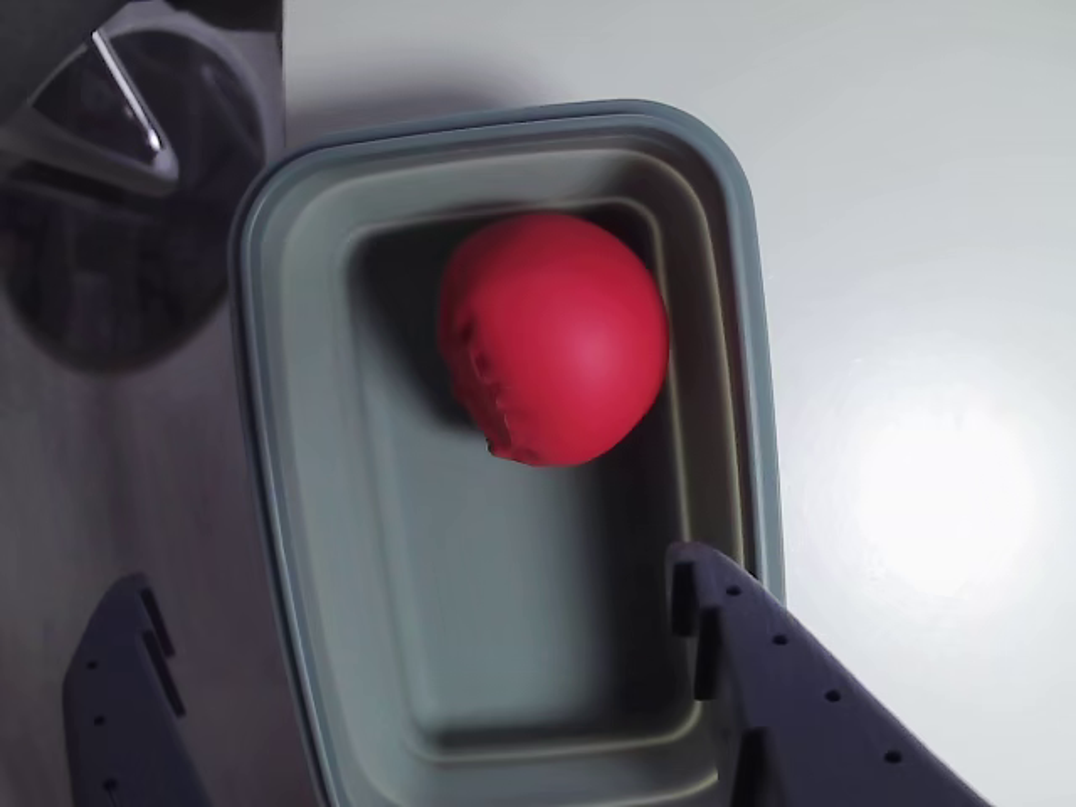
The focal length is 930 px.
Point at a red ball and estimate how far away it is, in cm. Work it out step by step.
Location: (553, 337)
Endpoints: (553, 214), (553, 466)
Apparent size = 466 - 214 = 252 px
Physical size ≈ 6.3 cm
Distance from the camera = focal length · physical size / apparent size = 930 · 6.3 / 252 = 23.2 cm
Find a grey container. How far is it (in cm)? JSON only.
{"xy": [506, 765], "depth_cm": 24.8}
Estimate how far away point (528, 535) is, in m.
0.27
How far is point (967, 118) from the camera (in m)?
0.30
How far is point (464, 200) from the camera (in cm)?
23.9
